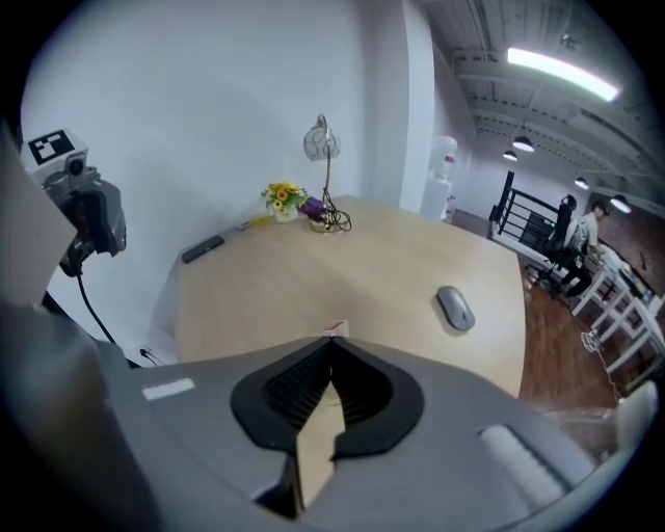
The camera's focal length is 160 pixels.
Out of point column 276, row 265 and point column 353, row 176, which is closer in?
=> point column 276, row 265
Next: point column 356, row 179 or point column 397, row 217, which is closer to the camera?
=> point column 397, row 217
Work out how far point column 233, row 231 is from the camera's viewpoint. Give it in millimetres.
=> 630 mm
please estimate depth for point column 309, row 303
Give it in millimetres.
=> 316 mm
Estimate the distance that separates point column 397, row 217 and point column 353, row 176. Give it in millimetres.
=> 557 mm
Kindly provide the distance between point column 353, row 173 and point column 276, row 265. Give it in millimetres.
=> 915 mm
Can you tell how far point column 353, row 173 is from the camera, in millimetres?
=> 1008 mm
